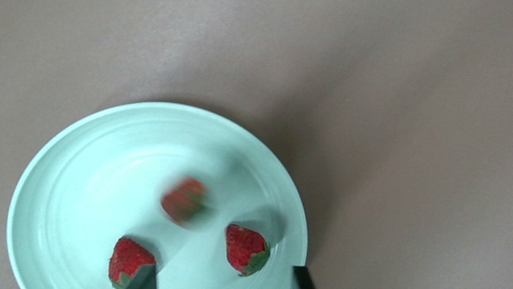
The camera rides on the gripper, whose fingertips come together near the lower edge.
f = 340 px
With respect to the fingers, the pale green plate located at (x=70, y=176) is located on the left.
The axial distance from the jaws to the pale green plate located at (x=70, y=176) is 6.2 centimeters.
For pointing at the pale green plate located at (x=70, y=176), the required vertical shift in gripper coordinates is up.
